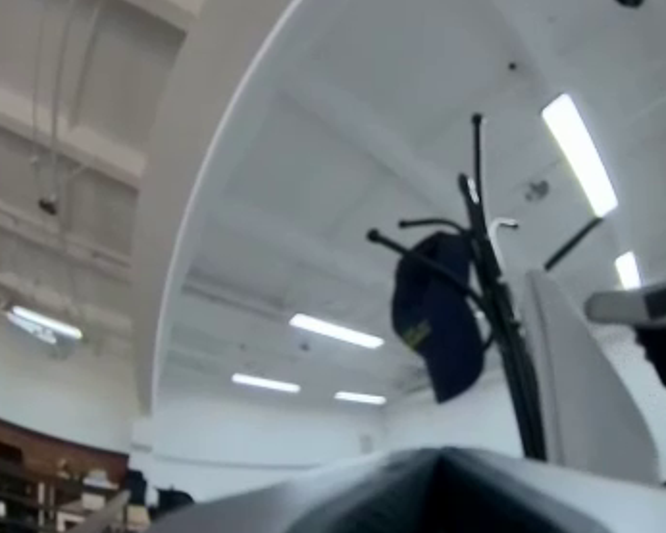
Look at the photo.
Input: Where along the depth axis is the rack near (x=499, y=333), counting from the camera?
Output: 0.33 m from the camera.
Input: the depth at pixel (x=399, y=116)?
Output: I'd say 2.38 m.
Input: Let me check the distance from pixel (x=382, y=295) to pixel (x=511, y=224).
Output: Roughly 3.64 m.
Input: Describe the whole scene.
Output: The view looks up into a room with a pale ceiling and several bright, long lights. A dark cap hangs on a black coat stand to the right of the middle, and a large curved white edge sweeps up the left side. Cluttered furniture is partly visible at the lower left, and a grey and dark shape fills the bottom of the view.
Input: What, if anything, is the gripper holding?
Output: Nothing that can be seen
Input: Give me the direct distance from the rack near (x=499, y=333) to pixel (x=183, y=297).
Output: Around 4.55 m.
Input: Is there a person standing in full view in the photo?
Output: No, nobody is standing in view.
